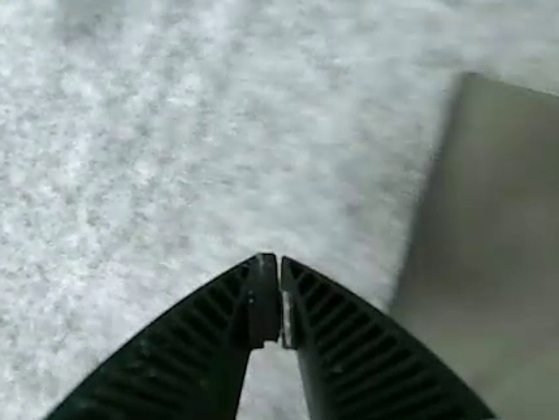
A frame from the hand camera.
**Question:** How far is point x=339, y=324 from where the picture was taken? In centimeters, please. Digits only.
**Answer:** 10.7

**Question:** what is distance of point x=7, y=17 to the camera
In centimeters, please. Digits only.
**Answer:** 15.4

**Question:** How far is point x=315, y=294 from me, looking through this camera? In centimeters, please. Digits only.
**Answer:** 11.5

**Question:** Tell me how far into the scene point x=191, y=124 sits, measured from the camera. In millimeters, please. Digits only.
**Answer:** 164

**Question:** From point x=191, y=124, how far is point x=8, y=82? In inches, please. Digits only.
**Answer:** 2.0

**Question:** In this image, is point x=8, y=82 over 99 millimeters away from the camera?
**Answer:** yes

